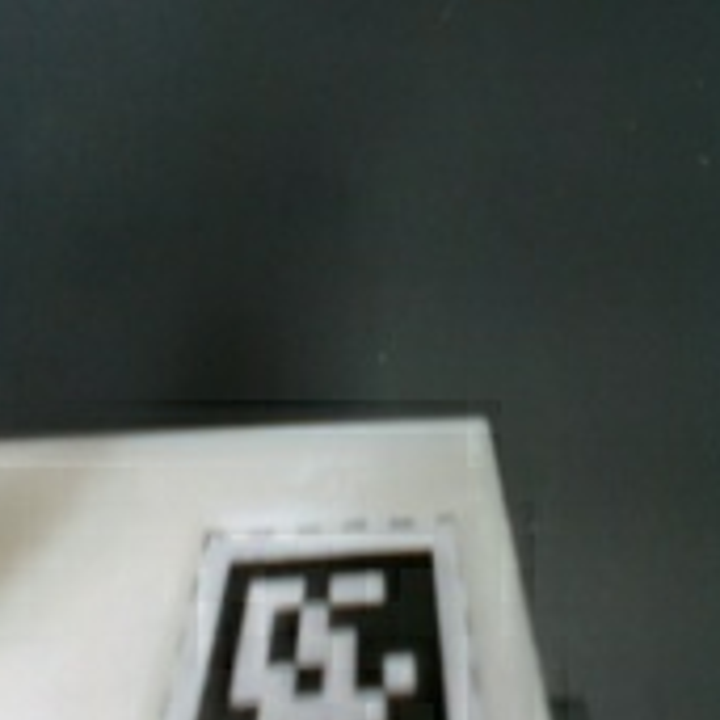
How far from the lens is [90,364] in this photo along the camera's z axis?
0.130 metres

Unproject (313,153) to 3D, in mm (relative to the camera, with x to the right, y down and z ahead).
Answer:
(-9, -23, 131)

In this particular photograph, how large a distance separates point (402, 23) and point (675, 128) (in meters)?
0.061

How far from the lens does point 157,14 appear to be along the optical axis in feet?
0.406

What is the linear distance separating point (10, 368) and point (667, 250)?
0.440 feet

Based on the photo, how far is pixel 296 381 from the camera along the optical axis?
0.136m

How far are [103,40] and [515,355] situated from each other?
87 millimetres

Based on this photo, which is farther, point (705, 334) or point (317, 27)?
point (705, 334)

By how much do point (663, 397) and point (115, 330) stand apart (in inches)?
4.62

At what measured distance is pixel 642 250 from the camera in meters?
0.143

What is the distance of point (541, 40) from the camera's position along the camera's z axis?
13.4cm

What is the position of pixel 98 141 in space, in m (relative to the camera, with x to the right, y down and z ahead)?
(-0.047, -0.022, 0.125)

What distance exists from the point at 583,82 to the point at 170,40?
81 mm

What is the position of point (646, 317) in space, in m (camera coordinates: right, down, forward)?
(0.064, -0.005, 0.145)

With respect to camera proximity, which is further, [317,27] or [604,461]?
[604,461]

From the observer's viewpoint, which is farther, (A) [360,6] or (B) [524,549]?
(B) [524,549]

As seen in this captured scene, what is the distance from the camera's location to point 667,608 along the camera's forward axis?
0.513 ft

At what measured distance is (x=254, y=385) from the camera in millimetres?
135

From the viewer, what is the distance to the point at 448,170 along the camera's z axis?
0.442 ft

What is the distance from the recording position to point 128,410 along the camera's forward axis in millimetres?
132
